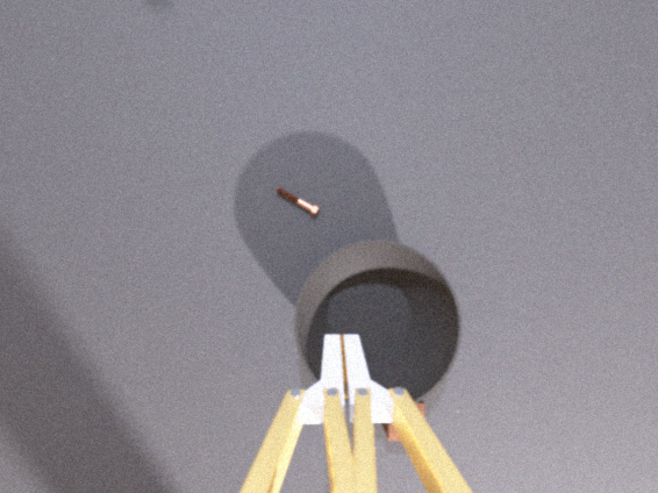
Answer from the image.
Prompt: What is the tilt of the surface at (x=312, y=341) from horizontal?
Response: 64 deg

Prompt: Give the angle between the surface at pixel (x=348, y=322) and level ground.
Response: 0 deg

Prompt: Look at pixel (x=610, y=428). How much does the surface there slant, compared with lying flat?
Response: 0 deg

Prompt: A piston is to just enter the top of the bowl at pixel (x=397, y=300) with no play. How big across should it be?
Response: 13 cm

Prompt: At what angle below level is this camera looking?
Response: 84 deg

